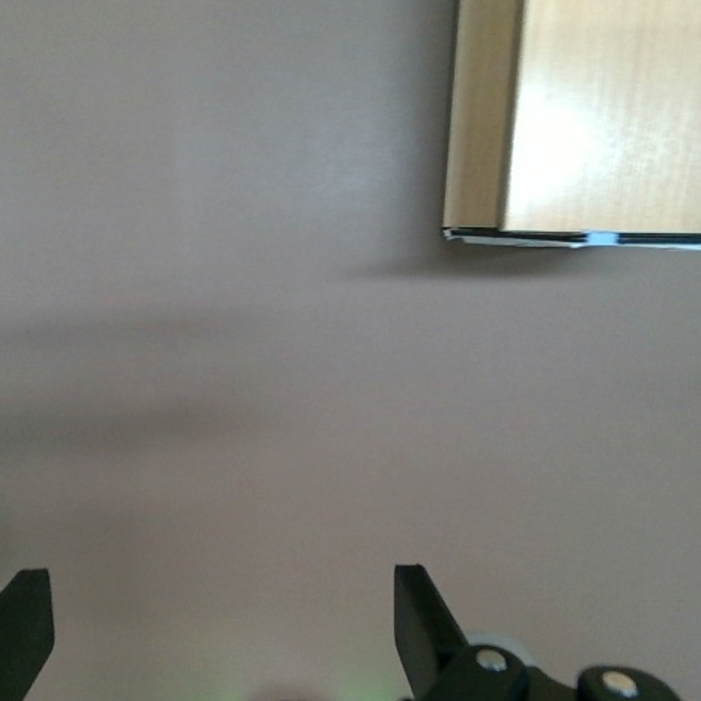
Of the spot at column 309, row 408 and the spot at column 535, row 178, the spot at column 535, row 178 is higher.
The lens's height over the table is 57.4 cm.
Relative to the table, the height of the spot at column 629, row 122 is 15.5 cm.
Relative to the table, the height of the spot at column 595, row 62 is 15.6 cm.
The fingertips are 43.4 cm off the table.
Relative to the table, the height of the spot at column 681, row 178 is 15.5 cm.
